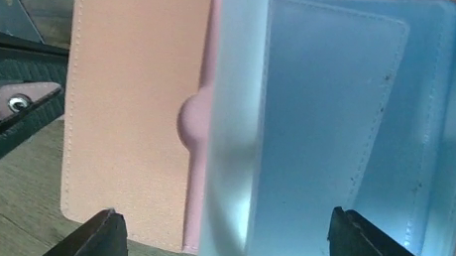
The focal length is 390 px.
The card holder @ (307, 68) is on the left or the right of the end effector? Answer in a sentence.

Relative to my fingers, the card holder @ (307, 68) is on my right.

Is the gripper going to be short of the tan leather @ (140, 25) even after moving 9 centimetres in the direction it points? (yes/no)

No

How far must the arm move sideways so the gripper is aligned with the tan leather @ (140, 25)? Answer in a sentence.

For the fingers to line up with the tan leather @ (140, 25), the hand should shift 3.3 centimetres to the left.

How far must I push the gripper forward so the fingertips line up with the card holder @ (307, 68)? Answer in a sentence.

Measured along the approach axis, the fingertips are short of the card holder @ (307, 68) by 2.4 centimetres.

